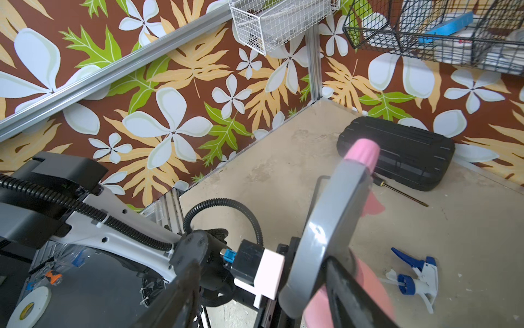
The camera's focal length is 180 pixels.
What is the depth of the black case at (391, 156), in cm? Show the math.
Actual span ≈ 14.1 cm
Endpoints: (383, 175), (404, 126)
Span in the image = √((404 − 383)² + (175 − 126)²) = 53 px
Distance = focal length × actual span / span in the image = 180 × 14.1 / 53 = 47.9 cm
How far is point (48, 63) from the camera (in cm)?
40.1
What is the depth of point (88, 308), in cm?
52.2
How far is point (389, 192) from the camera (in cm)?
47.5
